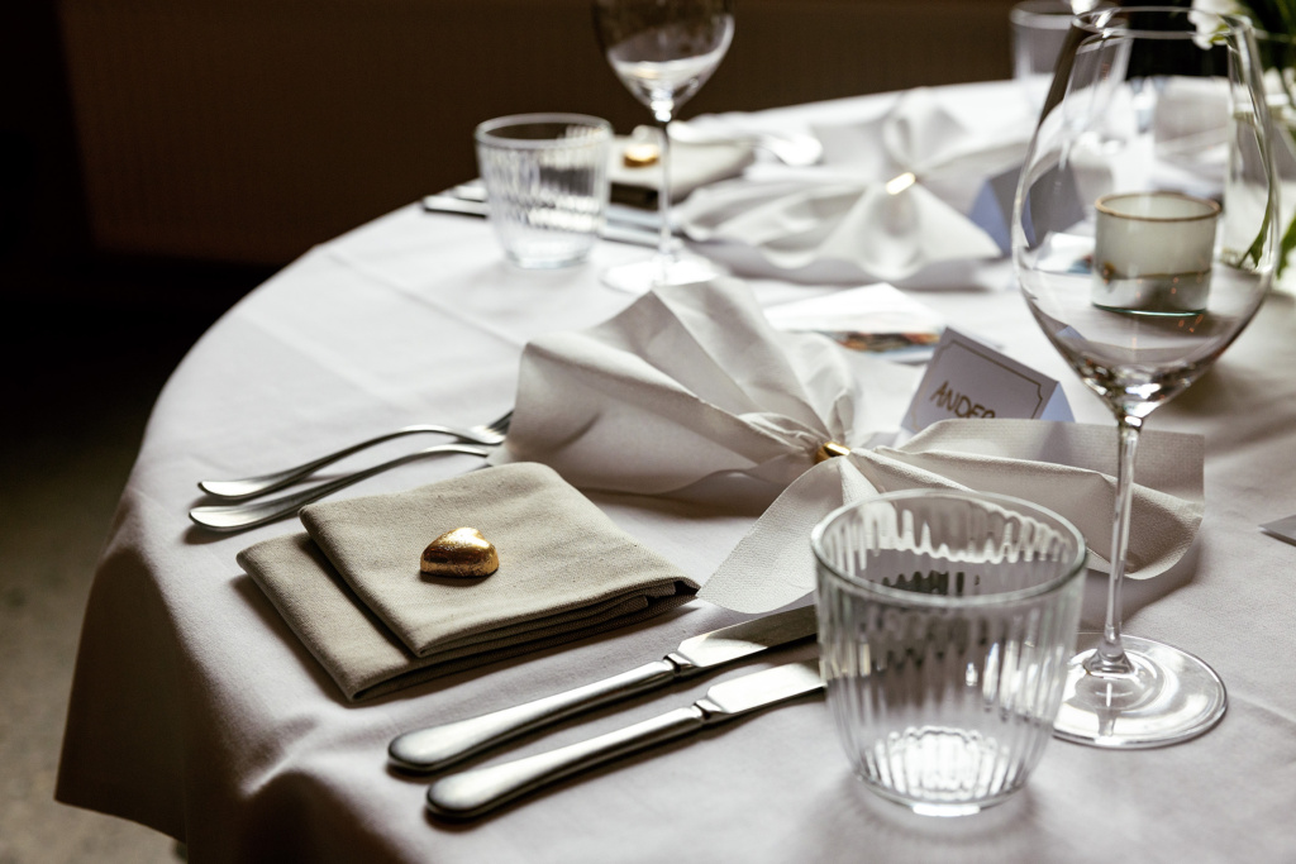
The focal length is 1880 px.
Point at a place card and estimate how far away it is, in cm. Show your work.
Pixel: (981, 386)
Opposite edges: (920, 382), (1066, 395)
Span in pixels = √((1066 - 920)² + (395 - 382)²) = 147 px
True span ≈ 6.0 cm
Depth = focal length · true span / span in pixels = 1880 · 6.0 / 147 = 76.7 cm
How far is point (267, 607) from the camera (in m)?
0.65
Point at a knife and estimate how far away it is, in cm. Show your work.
Pixel: (598, 692)
Opposite edges: (395, 762), (811, 617)
Span in pixels = √((811 - 395)² + (762 - 617)²) = 441 px
True span ≈ 13.8 cm
Depth = focal length · true span / span in pixels = 1880 · 13.8 / 441 = 58.8 cm
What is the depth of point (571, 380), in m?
0.77
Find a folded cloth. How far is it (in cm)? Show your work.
Pixel: (780, 421)
Opposite edges: (522, 385), (1200, 509)
Span in pixels = √((1200 - 522)² + (509 - 385)²) = 689 px
True span ≈ 27.1 cm
Depth = focal length · true span / span in pixels = 1880 · 27.1 / 689 = 73.9 cm
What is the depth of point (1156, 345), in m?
0.58
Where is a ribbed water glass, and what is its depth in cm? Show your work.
Pixel: (947, 640)
Opposite edges: (940, 814), (952, 492)
Span in pixels = √((952 - 940)² + (814 - 492)²) = 322 px
True span ≈ 9.3 cm
Depth = focal length · true span / span in pixels = 1880 · 9.3 / 322 = 54.3 cm
